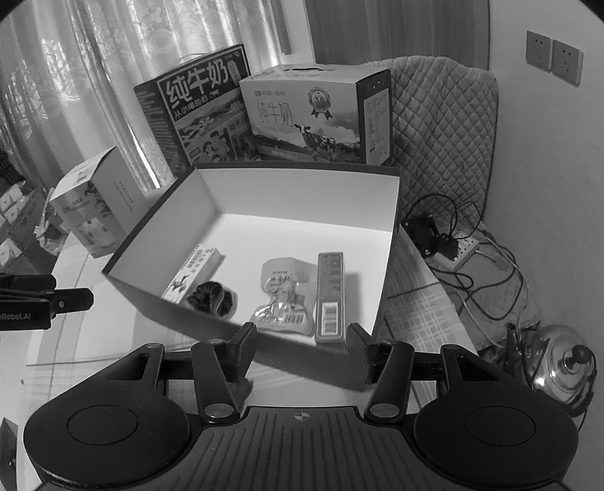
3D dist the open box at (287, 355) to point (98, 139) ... 163.6 centimetres.
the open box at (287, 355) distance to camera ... 24.3 centimetres.
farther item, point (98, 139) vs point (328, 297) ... Point (98, 139).
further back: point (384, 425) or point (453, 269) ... Point (453, 269).
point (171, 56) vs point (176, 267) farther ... Point (171, 56).
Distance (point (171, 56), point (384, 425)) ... 153.9 centimetres.
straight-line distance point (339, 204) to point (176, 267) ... 28.3 centimetres.
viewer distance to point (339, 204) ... 40.7 centimetres.
